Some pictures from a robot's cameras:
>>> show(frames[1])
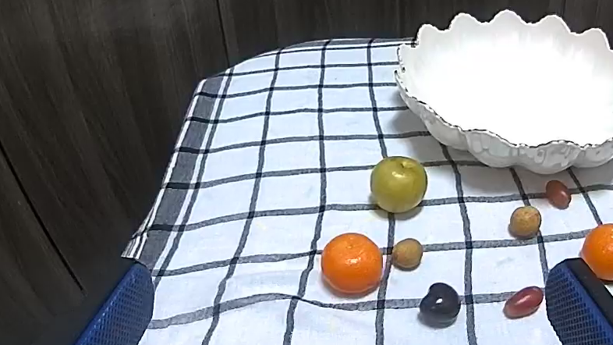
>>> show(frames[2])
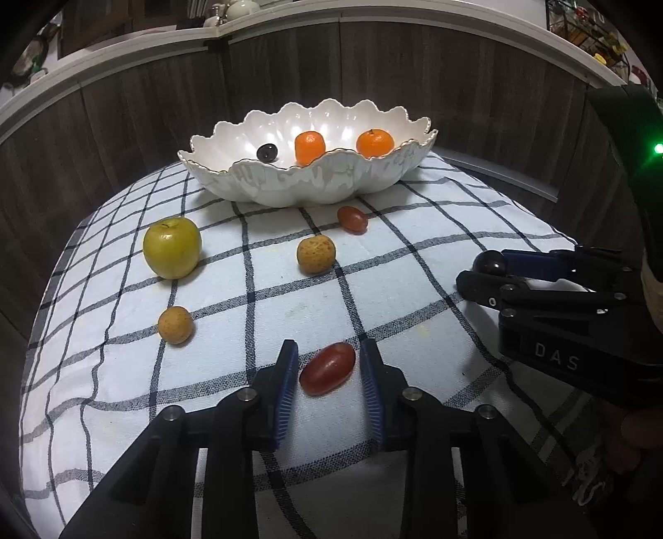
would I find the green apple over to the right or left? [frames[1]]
right
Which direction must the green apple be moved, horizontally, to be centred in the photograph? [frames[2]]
right
